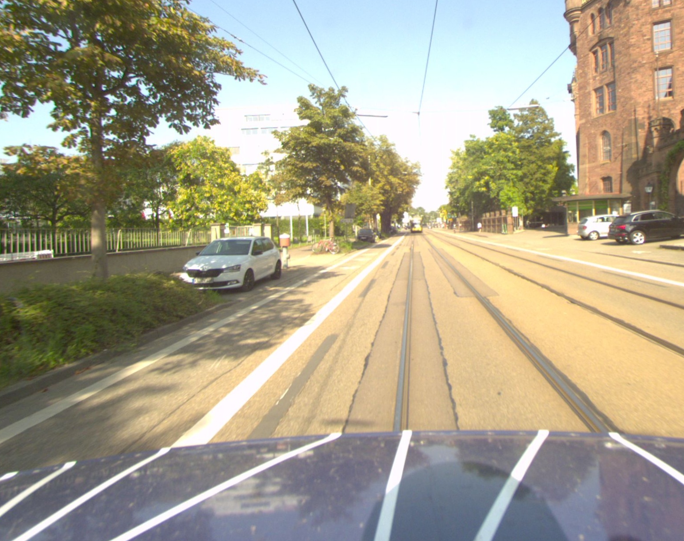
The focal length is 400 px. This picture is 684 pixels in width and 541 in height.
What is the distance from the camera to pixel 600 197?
26.5m

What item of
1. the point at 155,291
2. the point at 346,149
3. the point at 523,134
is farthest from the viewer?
the point at 523,134

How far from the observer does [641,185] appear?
2600 cm

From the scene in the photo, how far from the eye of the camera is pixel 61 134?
22.9 ft

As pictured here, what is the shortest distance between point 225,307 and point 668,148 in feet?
89.4

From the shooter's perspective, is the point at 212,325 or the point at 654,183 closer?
the point at 212,325

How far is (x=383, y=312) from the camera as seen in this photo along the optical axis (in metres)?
7.87

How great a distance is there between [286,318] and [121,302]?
264cm

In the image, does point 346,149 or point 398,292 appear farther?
point 346,149

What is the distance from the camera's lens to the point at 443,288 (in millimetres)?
9935

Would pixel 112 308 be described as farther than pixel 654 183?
No

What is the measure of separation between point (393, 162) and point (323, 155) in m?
34.4

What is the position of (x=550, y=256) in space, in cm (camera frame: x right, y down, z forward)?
(908, -54, 1619)

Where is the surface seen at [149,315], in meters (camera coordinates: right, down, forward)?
(-3.12, 0.70, 7.53)

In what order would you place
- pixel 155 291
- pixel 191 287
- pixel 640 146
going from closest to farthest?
pixel 155 291 → pixel 191 287 → pixel 640 146

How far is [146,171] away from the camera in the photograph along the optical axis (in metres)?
7.40

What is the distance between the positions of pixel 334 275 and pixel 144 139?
787cm

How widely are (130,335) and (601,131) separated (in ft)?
115

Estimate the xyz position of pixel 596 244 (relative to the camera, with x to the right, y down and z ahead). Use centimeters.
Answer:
(1498, -147, 2149)

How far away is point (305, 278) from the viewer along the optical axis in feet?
47.8

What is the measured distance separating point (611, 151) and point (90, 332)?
1380 inches

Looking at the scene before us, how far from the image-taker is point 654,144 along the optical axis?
23.0 meters

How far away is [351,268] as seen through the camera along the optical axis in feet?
54.6
